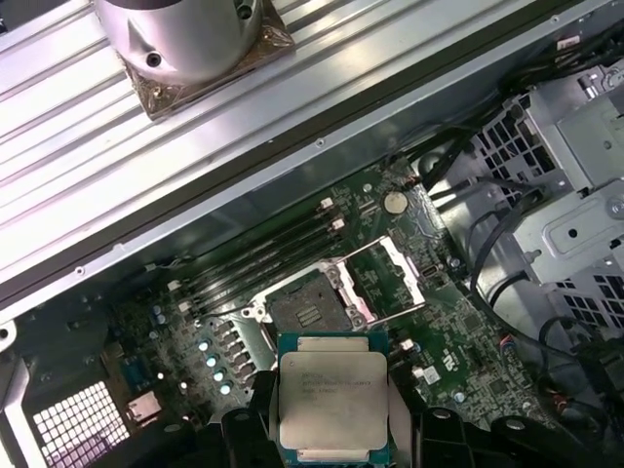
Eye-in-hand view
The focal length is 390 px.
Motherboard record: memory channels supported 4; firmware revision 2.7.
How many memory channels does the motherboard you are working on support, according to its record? The motherboard supports 4 memory channels.
Seen from the camera, which is farther off, point (420, 131) or point (601, 356)? Point (420, 131)
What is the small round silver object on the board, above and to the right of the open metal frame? It is a coin cell battery.
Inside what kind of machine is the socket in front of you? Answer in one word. Computer
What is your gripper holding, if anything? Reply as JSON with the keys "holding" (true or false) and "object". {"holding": true, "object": "computer processor"}
